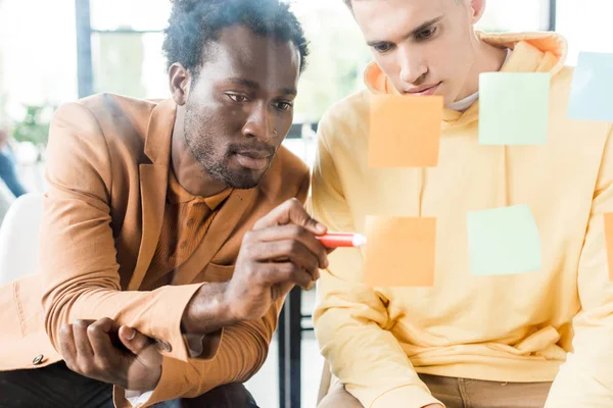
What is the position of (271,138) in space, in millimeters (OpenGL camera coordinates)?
(-42, 79, -810)

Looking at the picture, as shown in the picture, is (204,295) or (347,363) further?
(347,363)

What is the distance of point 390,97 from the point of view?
2.62ft

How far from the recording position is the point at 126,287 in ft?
2.83

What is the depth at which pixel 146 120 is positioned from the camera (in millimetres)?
866

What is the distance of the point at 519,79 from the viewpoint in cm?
80

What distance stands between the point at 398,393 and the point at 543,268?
0.84 ft

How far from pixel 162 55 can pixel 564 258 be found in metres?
0.57

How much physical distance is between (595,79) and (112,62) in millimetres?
594

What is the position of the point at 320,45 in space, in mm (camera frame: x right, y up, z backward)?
(17, 198, -843)

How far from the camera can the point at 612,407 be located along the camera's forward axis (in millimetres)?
888

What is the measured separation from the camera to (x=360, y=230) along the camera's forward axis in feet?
2.79

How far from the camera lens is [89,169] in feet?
2.87

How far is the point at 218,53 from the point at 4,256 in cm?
46

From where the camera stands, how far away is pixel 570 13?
2.76 ft

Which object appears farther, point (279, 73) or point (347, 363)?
point (347, 363)

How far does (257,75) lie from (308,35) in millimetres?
96

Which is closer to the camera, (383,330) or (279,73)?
(279,73)

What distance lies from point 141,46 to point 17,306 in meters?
0.43

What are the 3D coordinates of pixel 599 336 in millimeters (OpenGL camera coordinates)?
(387, -175, -896)

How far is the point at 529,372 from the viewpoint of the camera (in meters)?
0.95
